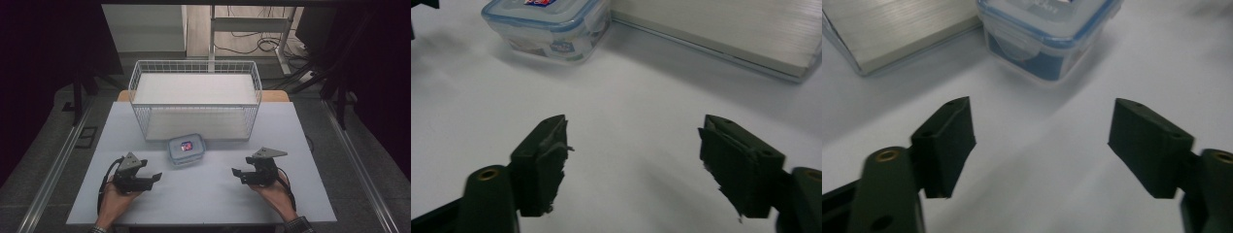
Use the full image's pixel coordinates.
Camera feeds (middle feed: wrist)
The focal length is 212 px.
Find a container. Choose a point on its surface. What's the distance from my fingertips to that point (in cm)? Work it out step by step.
Where the fingertips would meet: pixel (632, 128), depth ≈ 11.2 cm
Container: pixel (548, 25), depth ≈ 18.2 cm
Forward = object depth - fingertip depth = 18.2 - 11.2 = 7.0 cm
Right of the fingertips ≈ -6.7 cm
Down from the fingertips ≈ -8.5 cm
Distance = √(forward² + right² + down²) = √(7.0² + (-6.7)² + (-8.5)²) = 12.9 cm
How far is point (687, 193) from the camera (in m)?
0.136
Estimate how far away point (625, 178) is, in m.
0.147
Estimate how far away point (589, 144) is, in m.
0.167
